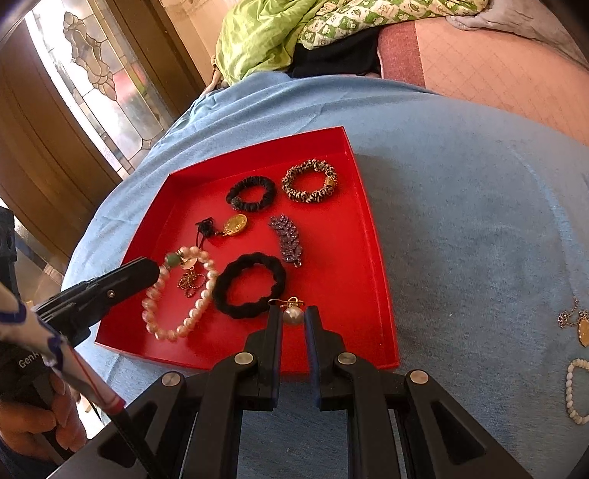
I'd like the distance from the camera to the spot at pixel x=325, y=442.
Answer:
9.6 cm
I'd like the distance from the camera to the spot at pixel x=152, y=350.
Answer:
16.2 cm
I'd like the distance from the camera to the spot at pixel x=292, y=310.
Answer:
11.9 cm
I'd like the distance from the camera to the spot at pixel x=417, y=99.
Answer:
32.8 cm
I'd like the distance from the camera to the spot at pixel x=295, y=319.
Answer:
11.7 cm
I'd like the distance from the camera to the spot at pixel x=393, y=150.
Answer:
24.4 cm
